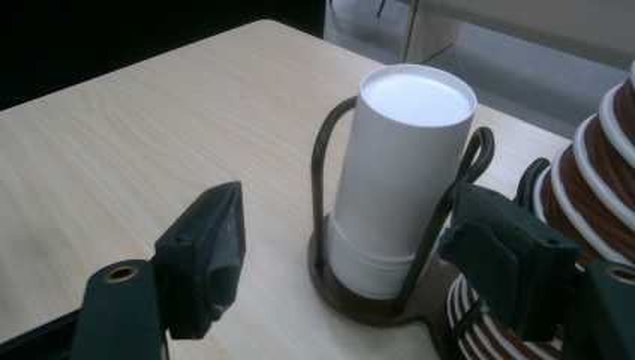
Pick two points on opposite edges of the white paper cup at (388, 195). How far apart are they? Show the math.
True size ≈ 15.2 cm
Edges: (359, 293), (427, 67)
Size in pixels = √((427 - 359)² + (293 - 67)²) = 236 px
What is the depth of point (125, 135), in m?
0.371
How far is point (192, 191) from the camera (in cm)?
31.6
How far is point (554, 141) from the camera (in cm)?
37.6
